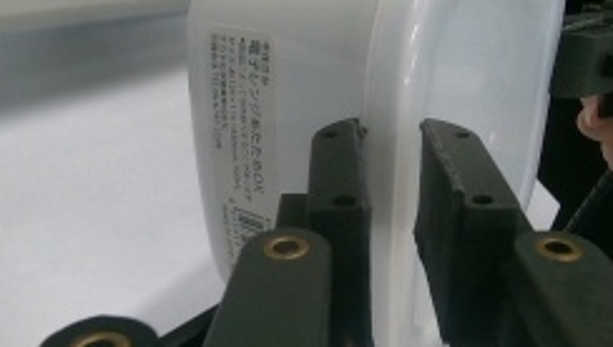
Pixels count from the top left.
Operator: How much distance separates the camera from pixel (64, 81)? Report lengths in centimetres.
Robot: 28.3 centimetres
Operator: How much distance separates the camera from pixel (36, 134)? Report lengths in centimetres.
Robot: 25.7 centimetres
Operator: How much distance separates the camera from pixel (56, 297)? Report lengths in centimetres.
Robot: 22.0 centimetres
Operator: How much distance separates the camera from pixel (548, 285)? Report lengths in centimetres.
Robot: 6.5 centimetres
